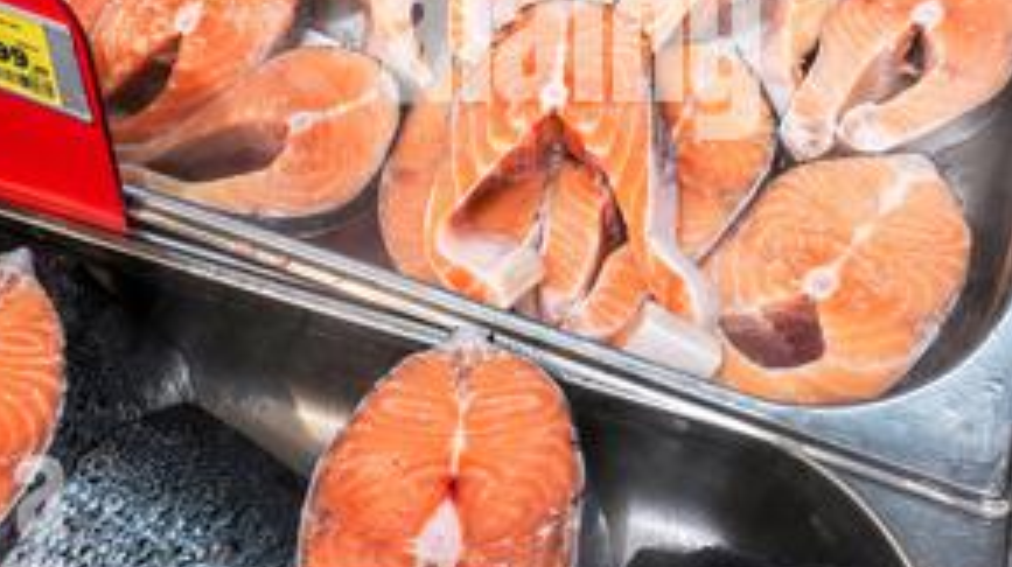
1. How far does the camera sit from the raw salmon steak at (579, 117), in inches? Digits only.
35.8
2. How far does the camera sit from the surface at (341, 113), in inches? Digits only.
37.6
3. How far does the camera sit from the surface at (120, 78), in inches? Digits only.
38.6
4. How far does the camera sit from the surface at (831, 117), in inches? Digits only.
36.8
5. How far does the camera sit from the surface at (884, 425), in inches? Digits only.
31.5
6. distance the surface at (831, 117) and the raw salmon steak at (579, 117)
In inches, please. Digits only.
4.7
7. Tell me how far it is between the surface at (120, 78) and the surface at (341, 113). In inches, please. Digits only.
4.5
